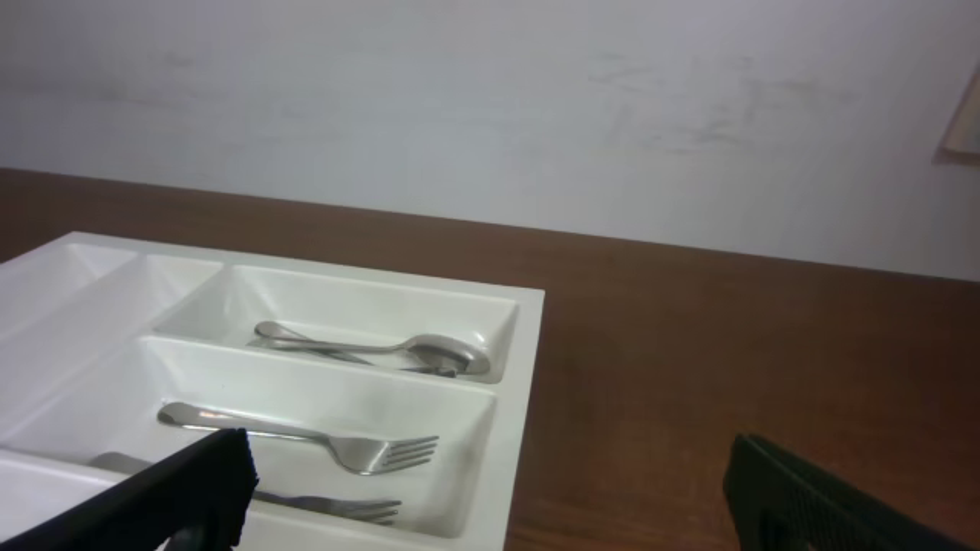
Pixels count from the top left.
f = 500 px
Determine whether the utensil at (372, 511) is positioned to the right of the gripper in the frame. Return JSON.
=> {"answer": false}
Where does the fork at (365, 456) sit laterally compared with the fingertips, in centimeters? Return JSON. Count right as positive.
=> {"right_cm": -7.4}
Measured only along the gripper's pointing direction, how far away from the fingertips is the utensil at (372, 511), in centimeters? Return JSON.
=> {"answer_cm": 11.9}
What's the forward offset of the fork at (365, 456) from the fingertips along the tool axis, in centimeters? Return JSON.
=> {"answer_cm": 15.4}
